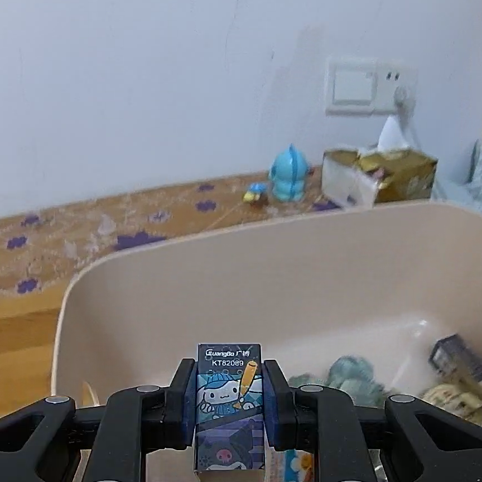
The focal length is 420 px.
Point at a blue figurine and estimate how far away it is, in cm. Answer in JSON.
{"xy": [289, 173], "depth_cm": 51.9}
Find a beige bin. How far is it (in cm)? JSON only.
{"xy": [186, 262], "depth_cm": 25.6}
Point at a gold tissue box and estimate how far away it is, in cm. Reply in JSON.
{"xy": [385, 176], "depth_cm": 46.8}
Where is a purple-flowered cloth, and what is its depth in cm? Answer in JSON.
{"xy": [52, 246], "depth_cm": 47.0}
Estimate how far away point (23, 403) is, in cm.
28.9
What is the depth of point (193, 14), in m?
0.459
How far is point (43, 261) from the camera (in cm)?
44.5
